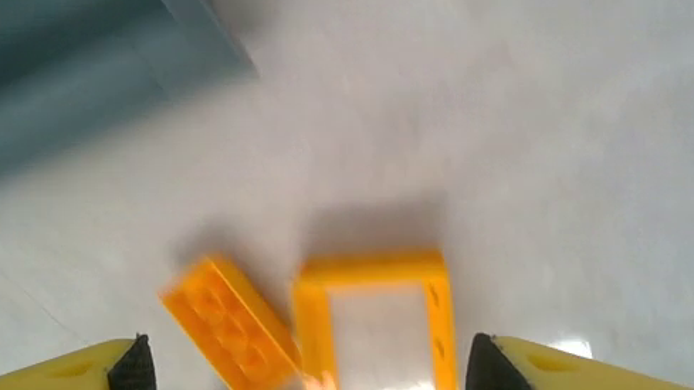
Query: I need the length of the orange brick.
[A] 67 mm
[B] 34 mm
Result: A
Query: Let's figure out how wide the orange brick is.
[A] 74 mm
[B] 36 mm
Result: B
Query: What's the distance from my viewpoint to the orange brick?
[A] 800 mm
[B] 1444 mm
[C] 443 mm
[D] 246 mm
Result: D
